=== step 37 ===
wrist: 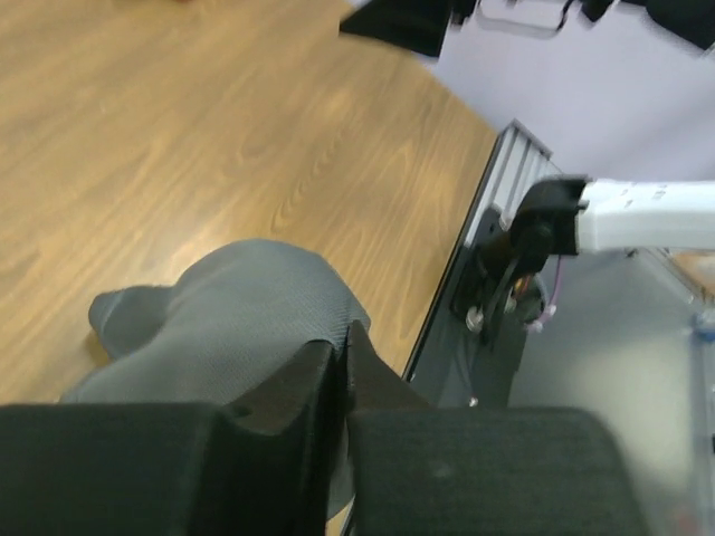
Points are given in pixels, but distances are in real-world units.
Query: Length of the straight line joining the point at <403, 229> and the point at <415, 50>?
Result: Roughly 22.1 centimetres in a straight line.
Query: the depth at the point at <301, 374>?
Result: Its depth is about 9.5 centimetres.
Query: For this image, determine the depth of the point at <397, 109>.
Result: 60.9 centimetres.
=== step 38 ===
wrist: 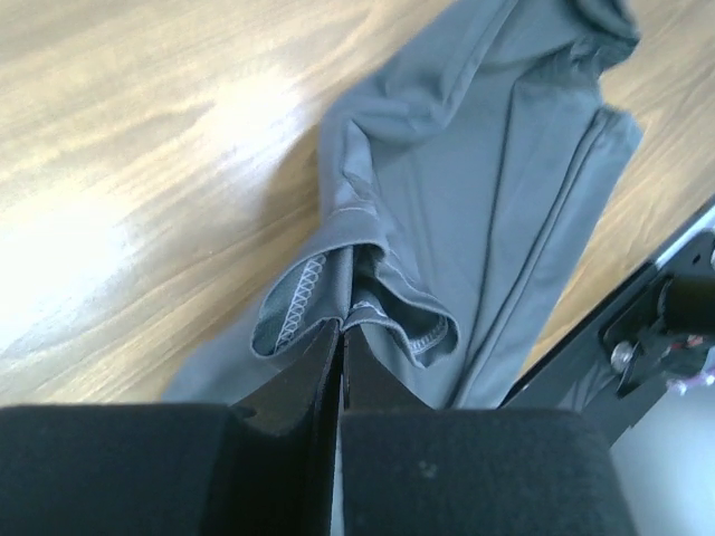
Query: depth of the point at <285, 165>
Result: It's 30.0 centimetres away.
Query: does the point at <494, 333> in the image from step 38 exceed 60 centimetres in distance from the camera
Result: No.
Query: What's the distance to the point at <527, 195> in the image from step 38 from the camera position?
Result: The depth is 37.9 centimetres.
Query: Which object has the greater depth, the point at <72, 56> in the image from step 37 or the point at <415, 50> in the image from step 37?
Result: The point at <72, 56> in the image from step 37, by depth.
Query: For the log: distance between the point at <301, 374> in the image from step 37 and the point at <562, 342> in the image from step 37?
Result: My estimate is 56.7 centimetres.
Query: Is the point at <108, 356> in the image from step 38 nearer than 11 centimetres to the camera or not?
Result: No.
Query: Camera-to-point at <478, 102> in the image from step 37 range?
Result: Roughly 71.8 centimetres from the viewpoint.
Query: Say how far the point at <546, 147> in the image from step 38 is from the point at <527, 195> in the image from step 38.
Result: Close to 4.9 centimetres.
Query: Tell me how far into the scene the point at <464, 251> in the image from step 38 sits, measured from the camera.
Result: Depth: 35.8 centimetres.
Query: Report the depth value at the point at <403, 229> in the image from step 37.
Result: That's 52.3 centimetres.
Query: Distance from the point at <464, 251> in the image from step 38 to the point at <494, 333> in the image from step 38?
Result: I get 7.2 centimetres.
